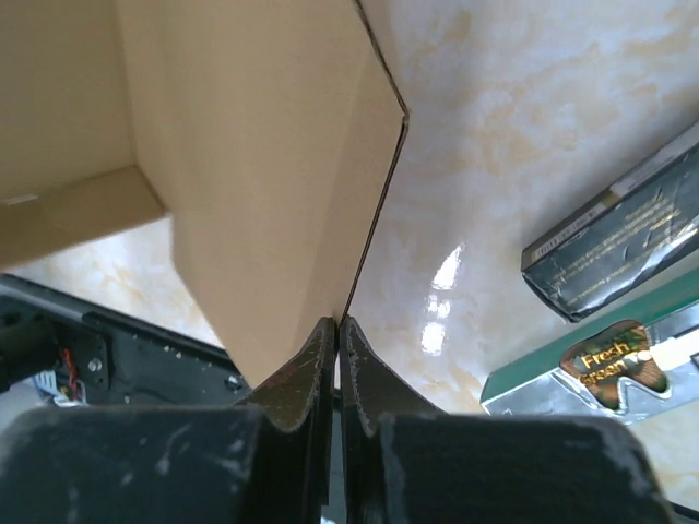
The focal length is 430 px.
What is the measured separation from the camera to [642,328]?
226 mm

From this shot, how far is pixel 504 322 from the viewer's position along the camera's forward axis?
0.29m

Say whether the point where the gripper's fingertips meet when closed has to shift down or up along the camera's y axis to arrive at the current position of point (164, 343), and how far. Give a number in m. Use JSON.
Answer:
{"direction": "down", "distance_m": 0.059}

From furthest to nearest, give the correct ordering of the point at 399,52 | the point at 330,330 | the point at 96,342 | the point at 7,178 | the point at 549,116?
the point at 96,342
the point at 7,178
the point at 399,52
the point at 549,116
the point at 330,330

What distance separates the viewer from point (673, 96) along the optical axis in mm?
229

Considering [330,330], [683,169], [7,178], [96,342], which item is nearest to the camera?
[330,330]

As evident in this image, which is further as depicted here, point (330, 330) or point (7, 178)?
point (7, 178)

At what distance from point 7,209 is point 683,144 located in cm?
43.7

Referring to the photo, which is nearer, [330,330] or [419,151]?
[330,330]

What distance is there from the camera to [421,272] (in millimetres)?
309

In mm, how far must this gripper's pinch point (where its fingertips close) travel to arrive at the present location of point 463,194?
171

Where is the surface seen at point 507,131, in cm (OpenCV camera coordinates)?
(9.8, -8.4, 26.6)

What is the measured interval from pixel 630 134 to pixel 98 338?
509mm

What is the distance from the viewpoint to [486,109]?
267mm

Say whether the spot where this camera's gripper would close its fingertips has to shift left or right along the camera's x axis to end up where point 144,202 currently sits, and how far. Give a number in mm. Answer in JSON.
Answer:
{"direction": "left", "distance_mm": 167}

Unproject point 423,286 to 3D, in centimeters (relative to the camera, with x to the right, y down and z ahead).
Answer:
(5.3, 1.5, 31.1)

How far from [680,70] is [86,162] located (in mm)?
398

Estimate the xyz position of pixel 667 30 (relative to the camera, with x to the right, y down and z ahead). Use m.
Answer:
(0.168, -0.124, 0.224)

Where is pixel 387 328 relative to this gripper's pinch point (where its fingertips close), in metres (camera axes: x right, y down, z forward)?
(0.033, 0.028, 0.181)

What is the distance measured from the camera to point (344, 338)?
11.8 centimetres

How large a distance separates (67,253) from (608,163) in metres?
0.51

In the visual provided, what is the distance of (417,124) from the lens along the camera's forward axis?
286mm

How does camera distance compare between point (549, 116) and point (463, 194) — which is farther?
point (463, 194)

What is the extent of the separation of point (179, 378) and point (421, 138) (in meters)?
0.33

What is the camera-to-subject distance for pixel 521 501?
30 millimetres

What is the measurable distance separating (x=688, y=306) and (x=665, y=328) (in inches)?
0.60

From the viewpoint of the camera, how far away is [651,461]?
0.28 m
